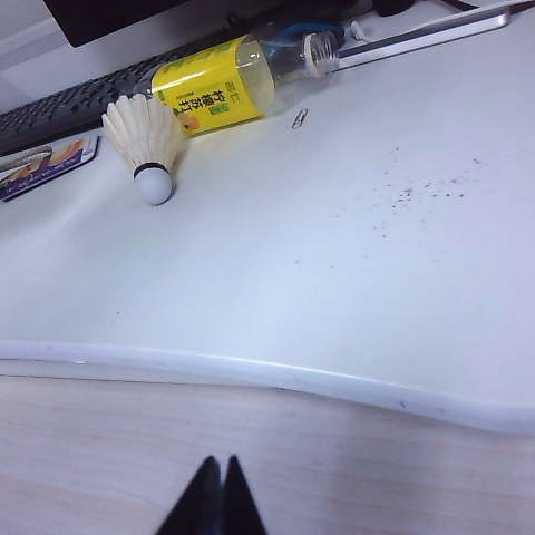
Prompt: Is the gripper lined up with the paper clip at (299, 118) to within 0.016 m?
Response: no

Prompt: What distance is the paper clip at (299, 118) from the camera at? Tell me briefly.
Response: 0.392 m, roughly.

